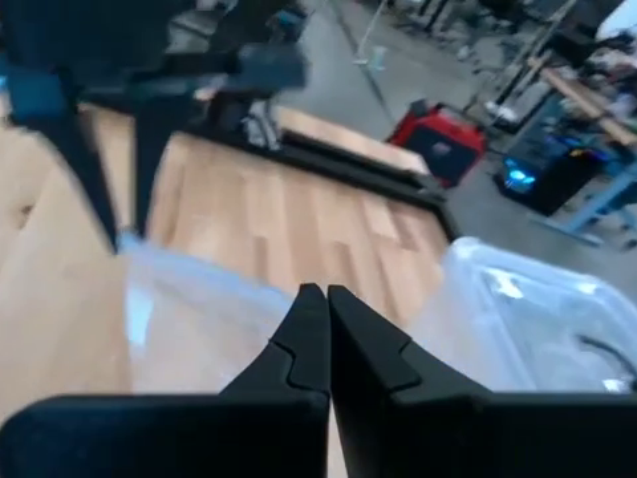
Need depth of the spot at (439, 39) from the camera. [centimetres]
About 503.6 centimetres.

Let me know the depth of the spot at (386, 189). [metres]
Its depth is about 0.680 metres.

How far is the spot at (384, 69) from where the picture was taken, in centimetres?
It's about 378.8 centimetres away.

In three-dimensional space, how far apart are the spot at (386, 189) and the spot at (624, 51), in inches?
Around 144.6 inches, point to point.

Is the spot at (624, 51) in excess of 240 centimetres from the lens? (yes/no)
Yes

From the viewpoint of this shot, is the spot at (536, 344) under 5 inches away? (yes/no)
No

